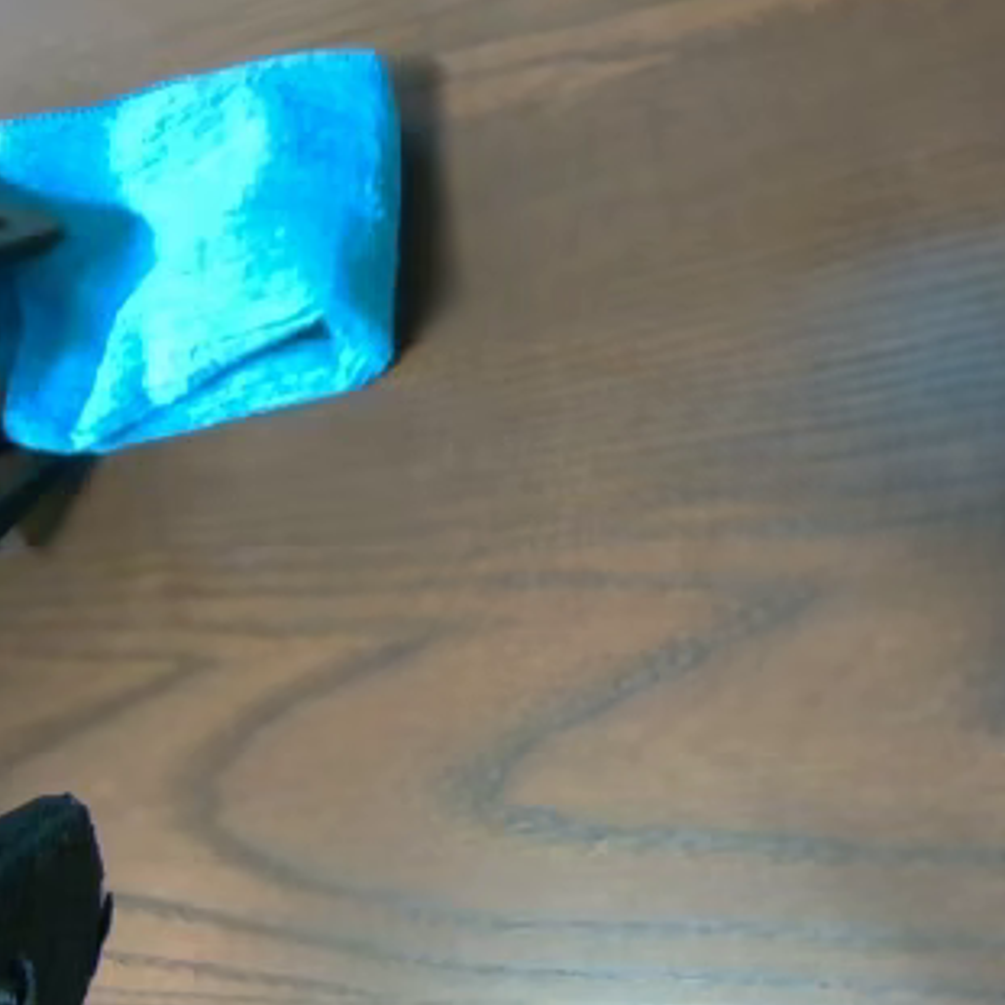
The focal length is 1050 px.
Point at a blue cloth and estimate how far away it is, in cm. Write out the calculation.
Position in the image: (201, 311)
Endpoints: (154, 88), (234, 418)
Span in the image = √((234 − 154)² + (418 − 88)²) = 340 px
Real span ≈ 11.4 cm
Depth = focal length × real span / span in the image = 1050 × 11.4 / 340 = 35.2 cm
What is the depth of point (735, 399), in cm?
29.0
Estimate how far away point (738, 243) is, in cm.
30.5
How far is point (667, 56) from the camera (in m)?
0.336
